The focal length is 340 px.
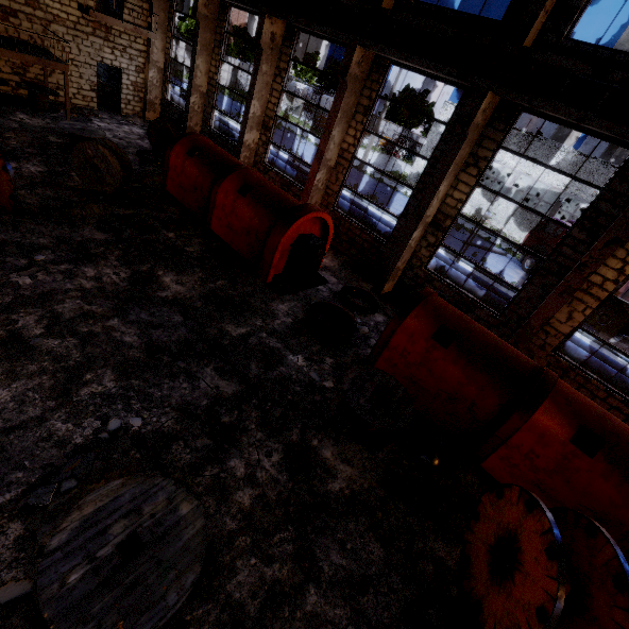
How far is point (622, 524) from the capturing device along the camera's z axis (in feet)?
19.2

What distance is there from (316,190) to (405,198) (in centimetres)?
1909

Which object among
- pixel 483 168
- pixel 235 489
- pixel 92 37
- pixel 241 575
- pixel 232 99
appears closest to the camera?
pixel 241 575

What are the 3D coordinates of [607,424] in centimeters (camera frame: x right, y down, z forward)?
(537, 201, 631)

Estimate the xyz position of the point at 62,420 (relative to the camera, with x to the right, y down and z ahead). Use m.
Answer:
(-3.83, 1.60, 5.15)

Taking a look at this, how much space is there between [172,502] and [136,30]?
21.1 metres

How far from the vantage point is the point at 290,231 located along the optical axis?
30.6 ft

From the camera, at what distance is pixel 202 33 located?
15.2 meters

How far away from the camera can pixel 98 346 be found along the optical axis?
6.36m

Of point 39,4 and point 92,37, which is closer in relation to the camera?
point 39,4

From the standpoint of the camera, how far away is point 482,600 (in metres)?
4.88

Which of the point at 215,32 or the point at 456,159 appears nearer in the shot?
the point at 456,159

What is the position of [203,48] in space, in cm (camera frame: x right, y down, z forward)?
(-516, -1239, 1559)

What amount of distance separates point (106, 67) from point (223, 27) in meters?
13.1

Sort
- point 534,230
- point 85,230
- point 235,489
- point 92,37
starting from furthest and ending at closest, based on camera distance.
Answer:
point 534,230 > point 92,37 > point 85,230 > point 235,489

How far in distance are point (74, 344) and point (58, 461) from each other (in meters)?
2.27

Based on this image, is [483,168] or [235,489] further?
[483,168]

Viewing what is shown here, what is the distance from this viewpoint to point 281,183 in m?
15.1

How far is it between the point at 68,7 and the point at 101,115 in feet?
13.8

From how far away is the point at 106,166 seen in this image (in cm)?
1071

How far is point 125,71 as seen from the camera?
17906mm

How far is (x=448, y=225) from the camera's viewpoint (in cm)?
1096

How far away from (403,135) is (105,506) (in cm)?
6021
